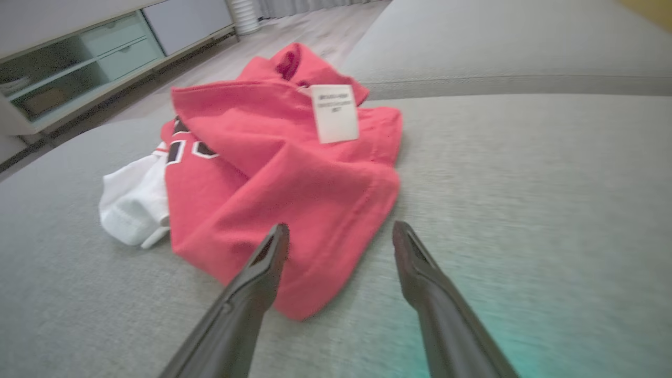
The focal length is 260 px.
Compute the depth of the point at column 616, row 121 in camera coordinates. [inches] 7.0 in
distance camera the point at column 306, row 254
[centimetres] 11.0 cm
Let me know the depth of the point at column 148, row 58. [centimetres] 177.6 cm
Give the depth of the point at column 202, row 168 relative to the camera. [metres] 0.150 m
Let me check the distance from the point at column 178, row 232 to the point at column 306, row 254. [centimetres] 6.7 cm
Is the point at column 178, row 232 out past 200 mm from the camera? no
